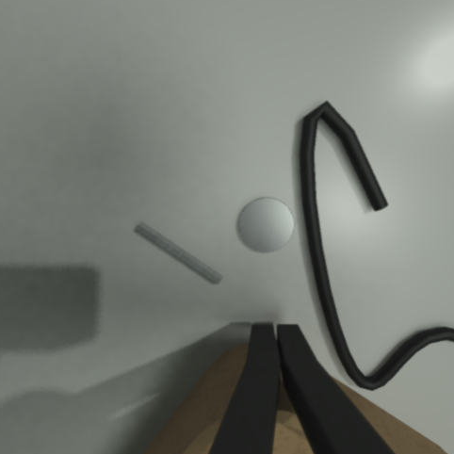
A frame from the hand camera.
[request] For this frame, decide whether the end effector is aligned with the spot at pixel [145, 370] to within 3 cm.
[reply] No
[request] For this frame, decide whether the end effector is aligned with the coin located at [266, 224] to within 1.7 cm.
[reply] No
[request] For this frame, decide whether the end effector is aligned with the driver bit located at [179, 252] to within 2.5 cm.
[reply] No
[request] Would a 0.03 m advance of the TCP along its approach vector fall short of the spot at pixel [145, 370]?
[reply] No
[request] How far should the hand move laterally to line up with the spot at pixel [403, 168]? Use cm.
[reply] right by 4.8
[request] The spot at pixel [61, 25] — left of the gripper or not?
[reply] Yes
